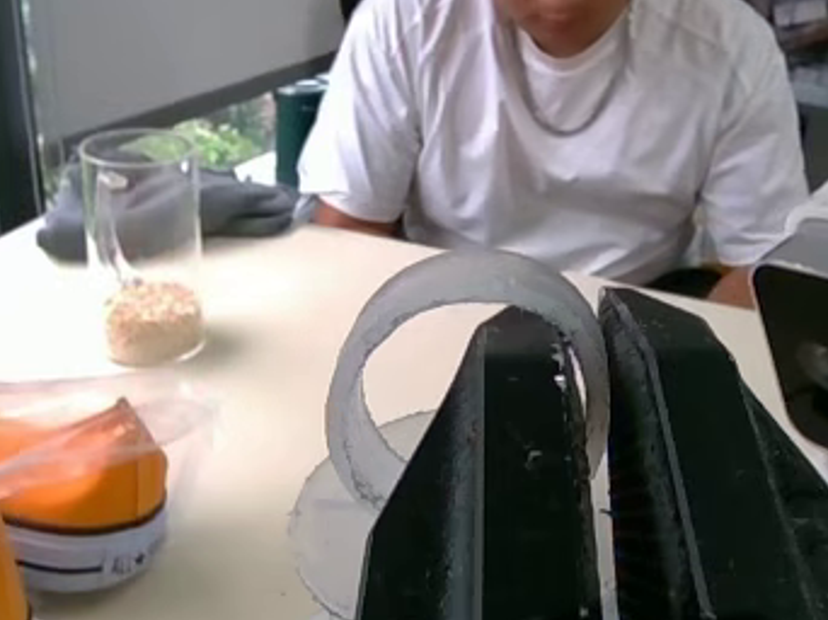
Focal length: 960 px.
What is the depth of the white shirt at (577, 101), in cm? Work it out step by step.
Real span ≈ 48.7 cm
Opposite edges: (337, 58), (797, 142)
Span in pixels = sqrt((797 - 337)^2 + (142 - 58)^2) = 468 px
Depth = focal length * real span / span in pixels = 960 * 48.7 / 468 = 99.9 cm
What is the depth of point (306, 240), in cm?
73.2
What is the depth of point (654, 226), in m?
1.026
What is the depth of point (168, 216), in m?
0.539
